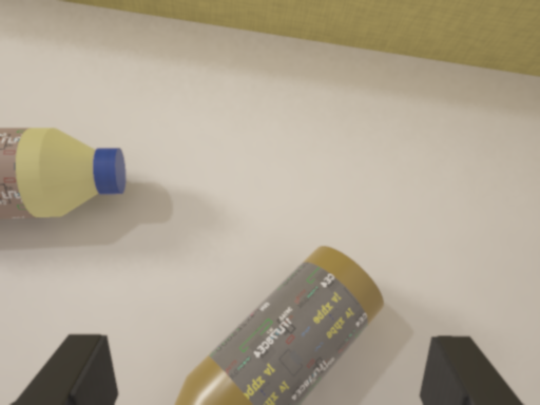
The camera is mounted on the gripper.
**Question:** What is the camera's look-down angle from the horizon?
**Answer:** Approximately 64 deg

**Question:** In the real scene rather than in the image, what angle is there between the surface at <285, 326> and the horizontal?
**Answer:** Approximately 16 deg

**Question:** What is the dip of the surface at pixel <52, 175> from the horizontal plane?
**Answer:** Approximately 45 deg

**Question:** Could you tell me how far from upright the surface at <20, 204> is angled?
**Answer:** Approximately 20 deg

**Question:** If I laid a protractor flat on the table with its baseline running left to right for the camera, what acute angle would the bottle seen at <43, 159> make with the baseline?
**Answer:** Approximately 5 deg

